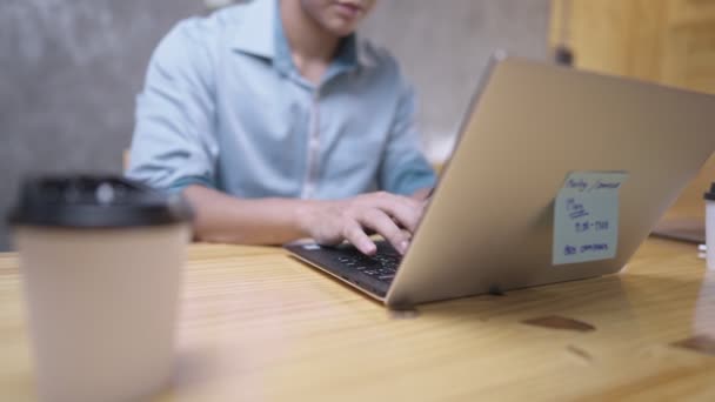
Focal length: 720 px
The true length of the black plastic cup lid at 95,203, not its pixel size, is 9.0 cm.
